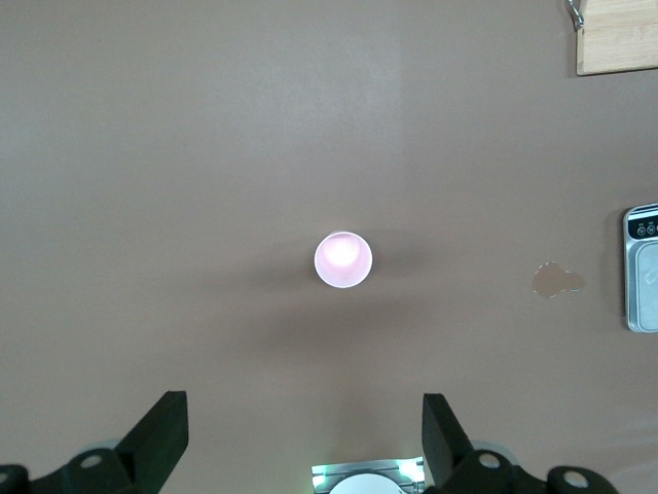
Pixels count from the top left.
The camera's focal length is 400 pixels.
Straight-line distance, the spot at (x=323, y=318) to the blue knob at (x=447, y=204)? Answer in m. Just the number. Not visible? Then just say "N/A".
N/A
